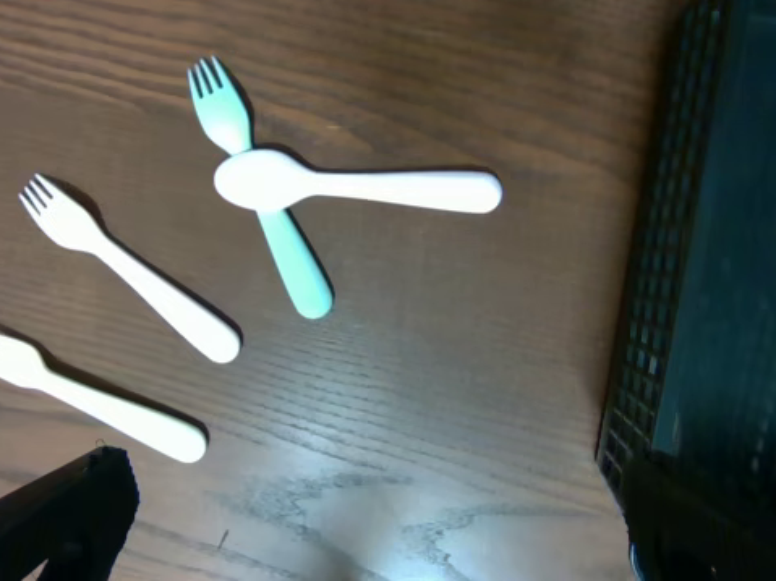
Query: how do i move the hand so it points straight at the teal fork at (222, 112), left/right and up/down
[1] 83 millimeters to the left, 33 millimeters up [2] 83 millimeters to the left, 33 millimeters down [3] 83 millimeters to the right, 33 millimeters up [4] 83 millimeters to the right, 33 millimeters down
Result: [1] 83 millimeters to the left, 33 millimeters up
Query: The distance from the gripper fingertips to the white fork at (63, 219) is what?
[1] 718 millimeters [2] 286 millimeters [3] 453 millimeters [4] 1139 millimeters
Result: [2] 286 millimeters
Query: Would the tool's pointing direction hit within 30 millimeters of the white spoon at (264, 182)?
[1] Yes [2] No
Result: [2] No
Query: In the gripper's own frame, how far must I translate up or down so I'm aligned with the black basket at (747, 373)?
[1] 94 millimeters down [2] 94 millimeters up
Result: [1] 94 millimeters down
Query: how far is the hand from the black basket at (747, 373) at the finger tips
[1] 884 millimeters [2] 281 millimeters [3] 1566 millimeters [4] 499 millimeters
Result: [2] 281 millimeters
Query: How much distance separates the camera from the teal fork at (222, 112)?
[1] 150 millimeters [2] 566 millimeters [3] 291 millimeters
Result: [3] 291 millimeters
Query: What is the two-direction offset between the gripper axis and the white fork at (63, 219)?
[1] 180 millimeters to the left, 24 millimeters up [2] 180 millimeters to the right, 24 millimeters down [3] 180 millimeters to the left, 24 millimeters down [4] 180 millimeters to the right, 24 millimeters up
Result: [3] 180 millimeters to the left, 24 millimeters down
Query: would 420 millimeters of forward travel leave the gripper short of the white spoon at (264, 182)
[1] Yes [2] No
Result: [2] No
